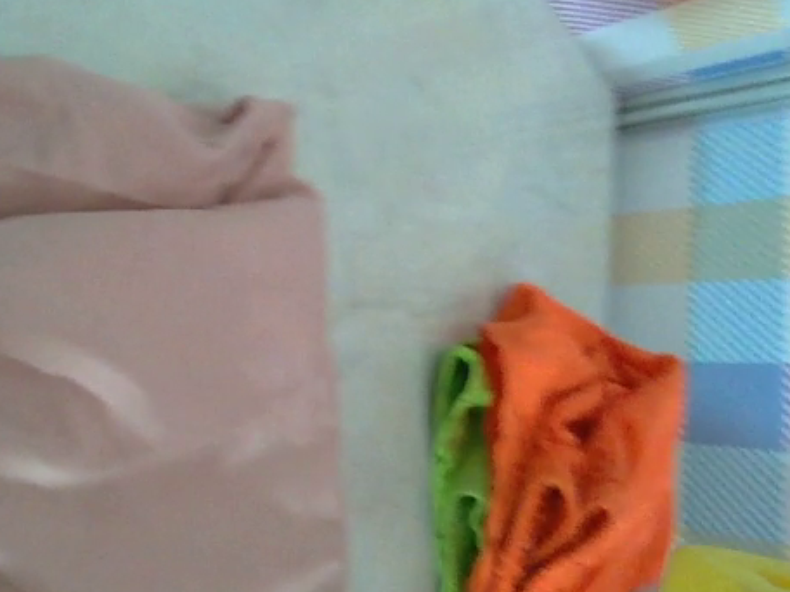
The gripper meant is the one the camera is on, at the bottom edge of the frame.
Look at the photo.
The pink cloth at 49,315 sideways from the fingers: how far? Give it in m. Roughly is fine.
left: 0.08 m
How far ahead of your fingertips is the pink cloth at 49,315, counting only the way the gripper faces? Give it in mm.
~108 mm
